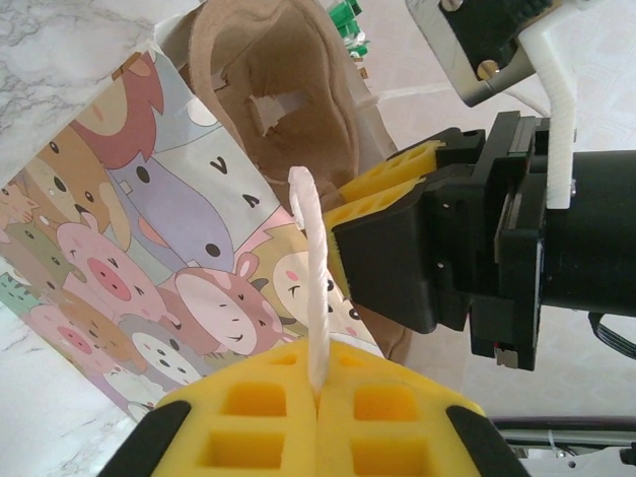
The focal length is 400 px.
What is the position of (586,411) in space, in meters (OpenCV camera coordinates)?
(0.444, 0.285, 0.652)

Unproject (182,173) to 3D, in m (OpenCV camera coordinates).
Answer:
(-0.049, -0.024, 0.143)

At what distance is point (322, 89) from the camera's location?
201 millimetres

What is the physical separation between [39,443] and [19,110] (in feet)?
0.844

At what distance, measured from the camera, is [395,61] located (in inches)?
20.89

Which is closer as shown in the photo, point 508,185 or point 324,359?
point 324,359

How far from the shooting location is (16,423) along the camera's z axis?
0.888 ft

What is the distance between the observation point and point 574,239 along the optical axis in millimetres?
123

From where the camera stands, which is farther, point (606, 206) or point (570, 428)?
point (570, 428)

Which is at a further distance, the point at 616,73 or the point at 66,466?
the point at 616,73

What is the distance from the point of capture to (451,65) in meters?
0.114

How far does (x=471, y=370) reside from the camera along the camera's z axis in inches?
27.99

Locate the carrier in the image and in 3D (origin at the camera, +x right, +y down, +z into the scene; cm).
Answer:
(287, 97), at (-1.6, -7.4, 20.8)

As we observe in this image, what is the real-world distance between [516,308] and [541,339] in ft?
1.995

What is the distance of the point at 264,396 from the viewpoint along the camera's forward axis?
72 millimetres

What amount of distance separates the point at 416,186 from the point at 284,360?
0.086m

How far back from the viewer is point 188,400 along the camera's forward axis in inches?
2.56
